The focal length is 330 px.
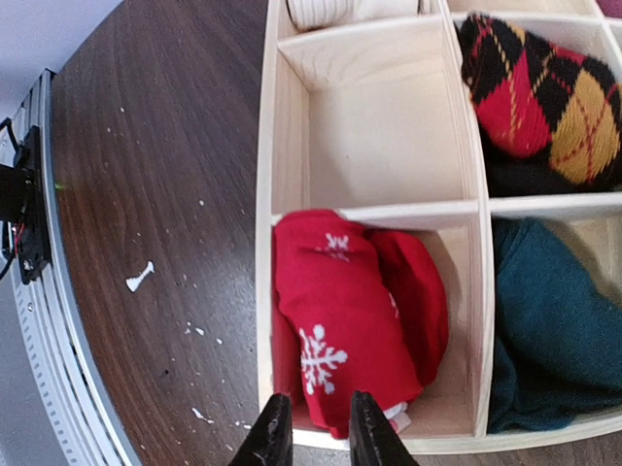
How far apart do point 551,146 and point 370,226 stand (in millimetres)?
83

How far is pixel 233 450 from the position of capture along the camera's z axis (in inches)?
6.86

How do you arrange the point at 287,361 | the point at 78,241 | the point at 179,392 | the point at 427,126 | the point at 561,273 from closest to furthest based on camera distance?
the point at 561,273, the point at 287,361, the point at 427,126, the point at 179,392, the point at 78,241

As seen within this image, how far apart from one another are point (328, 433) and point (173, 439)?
0.153m

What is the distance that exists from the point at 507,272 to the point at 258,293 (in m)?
0.094

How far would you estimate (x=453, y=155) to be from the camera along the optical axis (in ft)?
0.518

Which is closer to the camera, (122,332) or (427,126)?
(427,126)

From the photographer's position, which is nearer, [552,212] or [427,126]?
[552,212]

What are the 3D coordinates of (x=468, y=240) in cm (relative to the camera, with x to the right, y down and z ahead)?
(7.4, 0.5, 14.9)

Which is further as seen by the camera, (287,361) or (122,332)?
(122,332)

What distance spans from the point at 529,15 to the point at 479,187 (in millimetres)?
92

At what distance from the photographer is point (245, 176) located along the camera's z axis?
195 mm

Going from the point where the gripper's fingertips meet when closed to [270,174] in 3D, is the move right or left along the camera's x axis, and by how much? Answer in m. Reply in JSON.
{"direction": "left", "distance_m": 0.020}

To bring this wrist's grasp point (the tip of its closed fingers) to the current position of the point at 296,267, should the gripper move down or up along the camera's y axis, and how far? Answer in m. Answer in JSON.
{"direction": "up", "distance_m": 0.041}

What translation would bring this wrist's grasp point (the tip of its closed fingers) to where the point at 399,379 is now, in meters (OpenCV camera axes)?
(0.029, -0.001, 0.017)

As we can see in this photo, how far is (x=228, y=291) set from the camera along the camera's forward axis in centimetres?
18.9

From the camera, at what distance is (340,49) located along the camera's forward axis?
0.485 feet

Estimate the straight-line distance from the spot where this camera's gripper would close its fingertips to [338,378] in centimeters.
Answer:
1.5

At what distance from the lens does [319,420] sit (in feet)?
0.348

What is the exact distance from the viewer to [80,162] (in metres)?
0.262

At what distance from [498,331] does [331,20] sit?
181 mm

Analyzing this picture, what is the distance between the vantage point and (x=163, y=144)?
223 mm

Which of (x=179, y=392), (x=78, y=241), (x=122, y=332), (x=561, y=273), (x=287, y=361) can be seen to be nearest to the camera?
(x=561, y=273)

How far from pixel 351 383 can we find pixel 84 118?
346 millimetres

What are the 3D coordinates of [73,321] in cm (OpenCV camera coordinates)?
(-21.9, 8.3, 23.7)

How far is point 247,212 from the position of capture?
19.1 cm

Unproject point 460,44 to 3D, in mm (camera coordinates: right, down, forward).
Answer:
(61, -78, 114)
